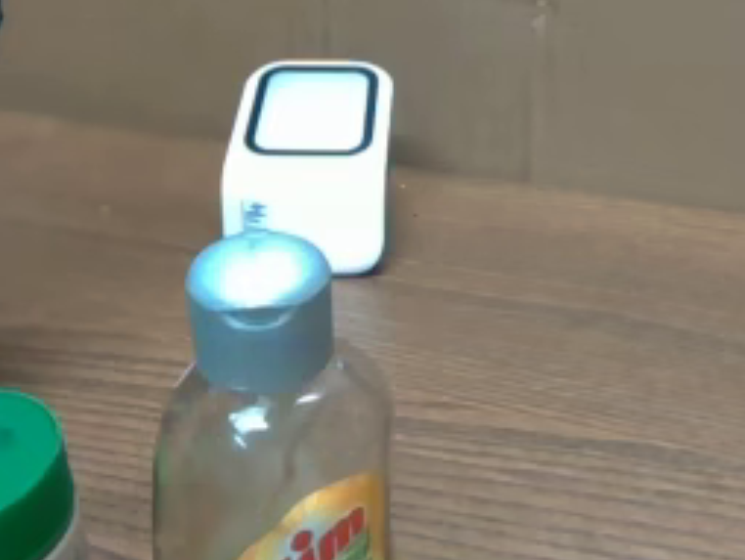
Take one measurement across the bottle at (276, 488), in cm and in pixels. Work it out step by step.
True size ≈ 5.4 cm
Edges: (158, 493), (386, 485)
Apparent size = √((386 - 158)² + (493 - 485)²) = 228 px
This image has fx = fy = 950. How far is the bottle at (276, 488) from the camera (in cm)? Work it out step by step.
Depth = focal length × true size / apparent size = 950 × 5.4 / 228 = 22.5 cm
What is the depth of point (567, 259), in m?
0.556
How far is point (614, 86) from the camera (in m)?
0.613
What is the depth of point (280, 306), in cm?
20.9
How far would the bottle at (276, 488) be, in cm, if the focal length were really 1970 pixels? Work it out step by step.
Depth = focal length × true size / apparent size = 1970 × 5.4 / 228 = 46.7 cm
